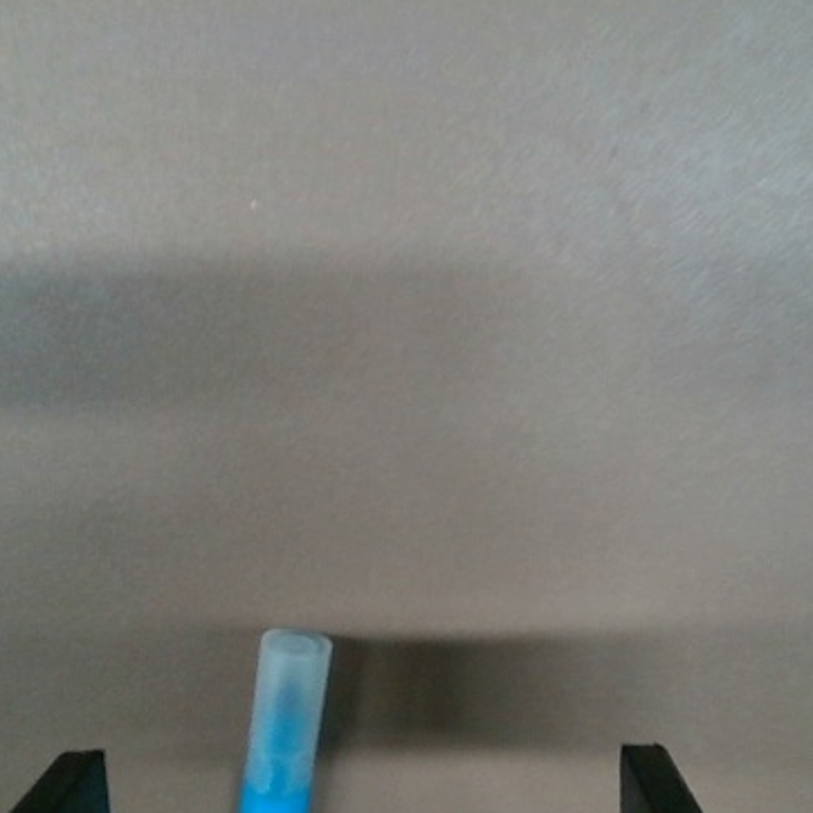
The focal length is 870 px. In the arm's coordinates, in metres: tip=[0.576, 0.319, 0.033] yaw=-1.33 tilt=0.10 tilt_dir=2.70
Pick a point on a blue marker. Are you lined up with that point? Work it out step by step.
Blue marker: at (295, 656)
Spot straight below the gripper: (382, 684)
Offset right in the picture ~ -0.018 m
Offset up in the picture ~ 0.009 m
Picture right, in the arm's axes = (cos(yaw), sin(yaw)) = (cos(-1.33), sin(-1.33)) = (0.238, -0.971)
Picture up, in the arm's axes = (-sin(yaw), cos(yaw)) = (0.971, 0.238)
Move = offset right * picture right + offset up * picture up = -0.018 * (0.238, -0.971) + 0.009 * (0.971, 0.238) = (0.004, 0.020) m
Target = tip + move = (0.576, 0.319) + (0.004, 0.020) = (0.580, 0.339) m
Distance to move = sqrt(0.004**2 + 0.020**2) = 0.02040 m
Lined up (within 0.02 m)? 0.02040 >= 0.02, so no
